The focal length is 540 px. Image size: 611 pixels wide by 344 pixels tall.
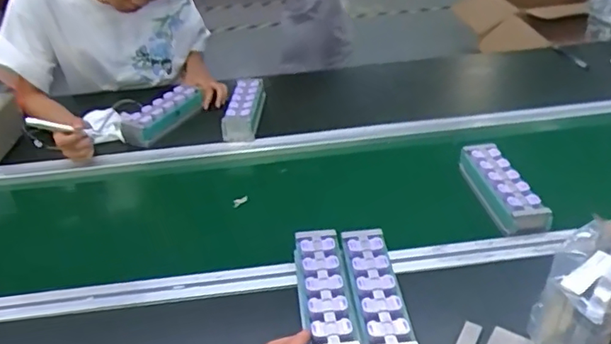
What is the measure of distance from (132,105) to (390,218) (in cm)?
59.4

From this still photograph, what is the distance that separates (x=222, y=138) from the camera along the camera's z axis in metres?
0.990

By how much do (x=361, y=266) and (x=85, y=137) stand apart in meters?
0.533

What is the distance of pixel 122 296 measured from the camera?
2.251 feet

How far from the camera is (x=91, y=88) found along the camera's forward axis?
1145mm

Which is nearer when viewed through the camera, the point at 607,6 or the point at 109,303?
the point at 109,303

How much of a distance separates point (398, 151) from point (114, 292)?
60.3 cm

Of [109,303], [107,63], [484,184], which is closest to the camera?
[109,303]

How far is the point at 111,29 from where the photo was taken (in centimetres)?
105.9

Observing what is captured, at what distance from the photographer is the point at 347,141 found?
1029 mm

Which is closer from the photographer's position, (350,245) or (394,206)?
(350,245)

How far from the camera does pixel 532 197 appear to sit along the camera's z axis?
787mm

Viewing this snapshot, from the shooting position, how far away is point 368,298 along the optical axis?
61.4 centimetres

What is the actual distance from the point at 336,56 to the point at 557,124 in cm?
124.1

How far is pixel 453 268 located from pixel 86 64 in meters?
0.819

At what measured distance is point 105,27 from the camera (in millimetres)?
1054

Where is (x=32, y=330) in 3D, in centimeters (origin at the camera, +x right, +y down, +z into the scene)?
(-34.2, 19.8, 66.6)

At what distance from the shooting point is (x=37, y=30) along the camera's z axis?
1.010 m

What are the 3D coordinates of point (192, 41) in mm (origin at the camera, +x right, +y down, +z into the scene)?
(-257, -298, 1232)

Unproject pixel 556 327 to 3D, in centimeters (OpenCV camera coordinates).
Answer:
(26.6, 16.4, 58.1)

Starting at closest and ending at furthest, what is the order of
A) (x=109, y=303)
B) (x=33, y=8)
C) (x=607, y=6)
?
(x=109, y=303) < (x=33, y=8) < (x=607, y=6)

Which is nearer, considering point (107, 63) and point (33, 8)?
point (33, 8)

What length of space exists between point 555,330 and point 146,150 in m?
0.707
